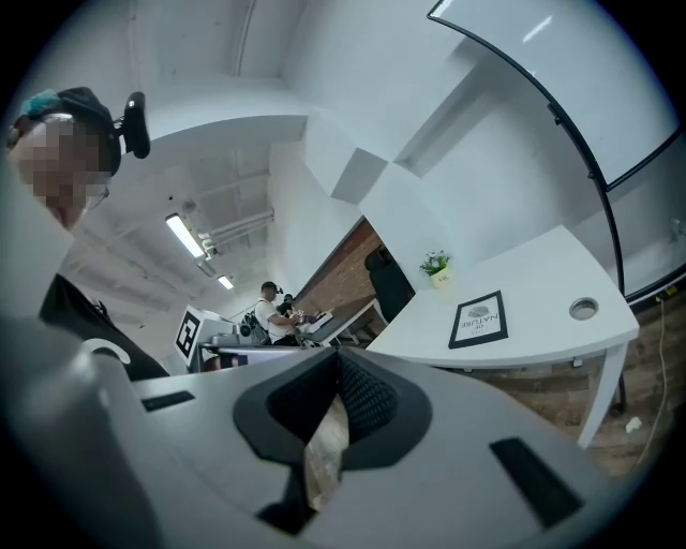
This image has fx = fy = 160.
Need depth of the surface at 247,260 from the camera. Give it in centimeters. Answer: 439 cm
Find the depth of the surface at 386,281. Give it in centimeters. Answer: 135 cm
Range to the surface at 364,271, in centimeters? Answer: 183 cm
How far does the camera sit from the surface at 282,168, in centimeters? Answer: 188 cm
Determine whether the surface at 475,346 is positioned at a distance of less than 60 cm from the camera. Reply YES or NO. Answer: YES
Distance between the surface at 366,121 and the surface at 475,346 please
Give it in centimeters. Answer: 123 cm
